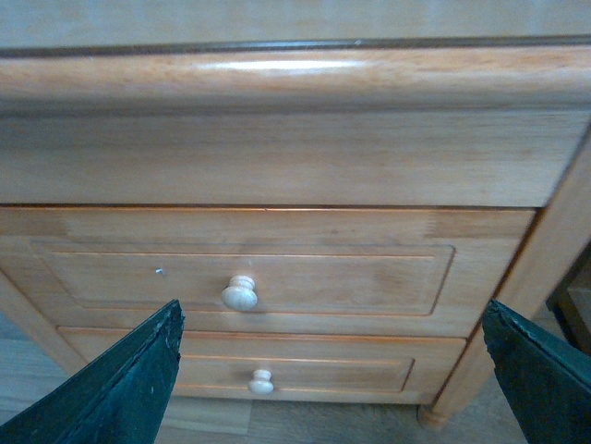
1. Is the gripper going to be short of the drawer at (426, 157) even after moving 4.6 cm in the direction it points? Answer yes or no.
yes
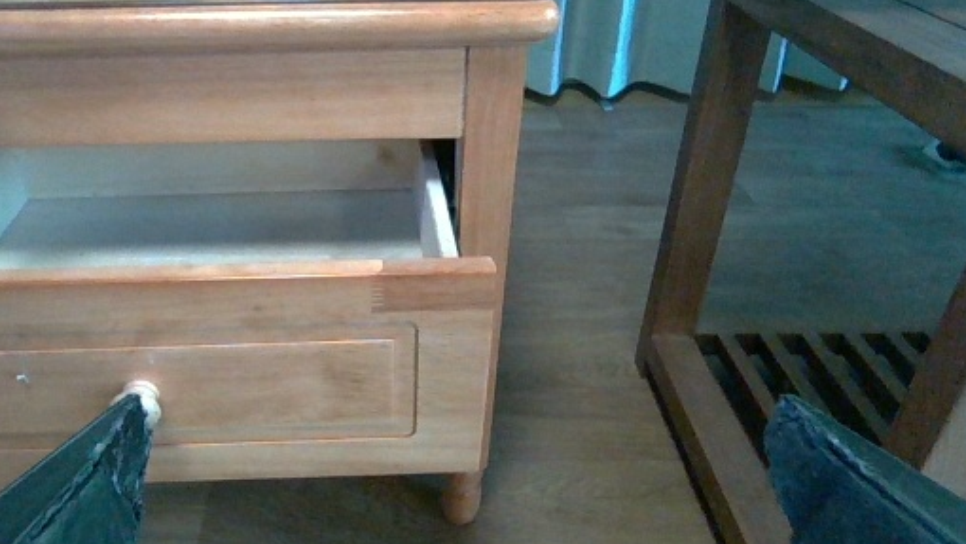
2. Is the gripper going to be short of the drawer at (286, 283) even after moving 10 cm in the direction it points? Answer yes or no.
yes
